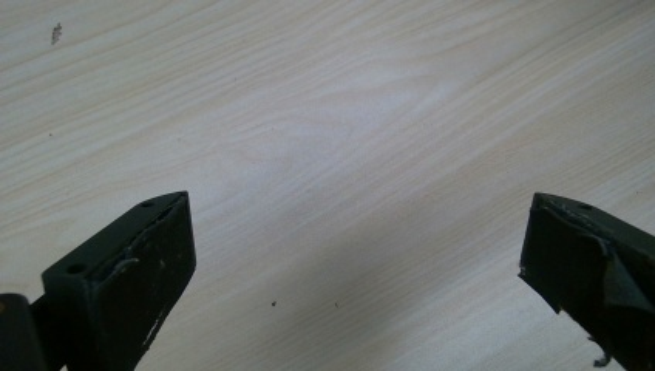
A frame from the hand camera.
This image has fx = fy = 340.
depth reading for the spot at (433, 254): 16cm
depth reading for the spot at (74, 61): 20cm
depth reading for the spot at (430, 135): 18cm
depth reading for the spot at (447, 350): 15cm
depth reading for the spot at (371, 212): 17cm
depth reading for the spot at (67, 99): 19cm
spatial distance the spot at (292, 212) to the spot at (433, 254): 7cm
